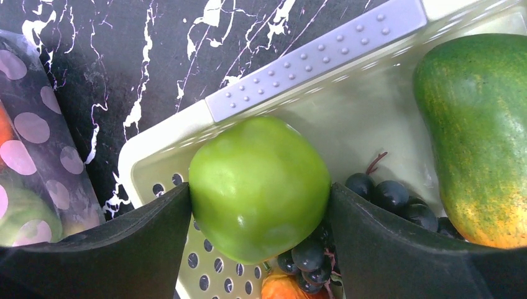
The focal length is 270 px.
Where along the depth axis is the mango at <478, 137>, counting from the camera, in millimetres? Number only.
104
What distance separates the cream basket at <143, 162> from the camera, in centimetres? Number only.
13.2
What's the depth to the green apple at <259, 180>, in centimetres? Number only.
11.9
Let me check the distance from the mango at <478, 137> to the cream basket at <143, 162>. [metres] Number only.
0.146
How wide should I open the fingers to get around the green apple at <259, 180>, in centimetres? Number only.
7.1
